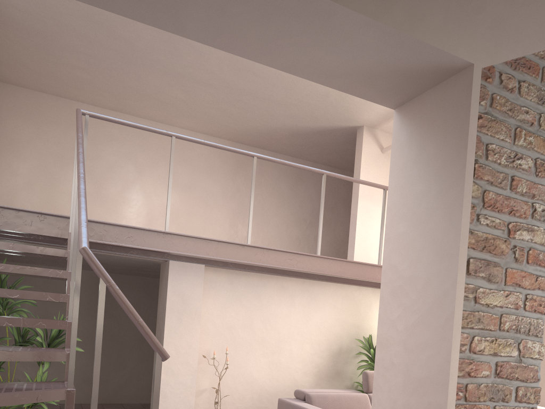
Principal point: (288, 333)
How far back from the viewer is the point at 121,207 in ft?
22.7

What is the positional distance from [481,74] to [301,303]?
188 inches

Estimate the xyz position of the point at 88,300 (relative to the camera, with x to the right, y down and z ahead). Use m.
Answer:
(-3.05, -0.51, 7.32)

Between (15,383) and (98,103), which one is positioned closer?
(15,383)

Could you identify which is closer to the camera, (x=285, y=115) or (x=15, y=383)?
(x=15, y=383)

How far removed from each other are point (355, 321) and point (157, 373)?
4365mm

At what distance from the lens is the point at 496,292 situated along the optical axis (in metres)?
1.59

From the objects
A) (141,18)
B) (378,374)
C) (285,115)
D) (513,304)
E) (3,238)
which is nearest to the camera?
(141,18)

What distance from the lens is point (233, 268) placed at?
228 inches

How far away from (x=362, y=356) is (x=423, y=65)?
17.6 ft

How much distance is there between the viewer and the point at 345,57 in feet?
4.97

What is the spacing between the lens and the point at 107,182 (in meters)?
6.83

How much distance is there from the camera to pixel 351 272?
18.8ft

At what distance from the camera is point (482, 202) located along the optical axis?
155 cm

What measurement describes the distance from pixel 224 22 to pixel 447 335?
44.9 inches

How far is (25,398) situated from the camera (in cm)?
246

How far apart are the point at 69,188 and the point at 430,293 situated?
638cm

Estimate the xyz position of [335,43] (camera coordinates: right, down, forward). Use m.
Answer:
(0.14, -0.87, 1.45)

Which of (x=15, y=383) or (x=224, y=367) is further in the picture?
(x=224, y=367)

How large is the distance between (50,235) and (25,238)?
1033 mm

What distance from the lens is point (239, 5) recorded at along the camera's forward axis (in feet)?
4.29

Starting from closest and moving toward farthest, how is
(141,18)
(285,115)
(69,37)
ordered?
(141,18) → (69,37) → (285,115)

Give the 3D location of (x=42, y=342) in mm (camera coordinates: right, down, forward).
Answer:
(-2411, 90, 4729)
